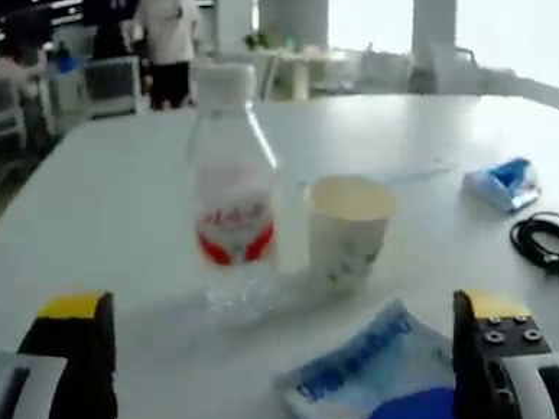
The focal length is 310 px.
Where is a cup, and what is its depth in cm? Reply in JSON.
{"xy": [353, 208], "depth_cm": 24.3}
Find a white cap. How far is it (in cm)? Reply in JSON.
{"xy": [226, 85], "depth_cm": 15.2}
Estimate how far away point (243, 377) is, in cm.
15.8
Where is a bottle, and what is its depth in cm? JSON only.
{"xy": [234, 165], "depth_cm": 16.1}
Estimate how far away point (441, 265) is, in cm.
25.1
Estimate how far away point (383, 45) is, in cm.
330.9
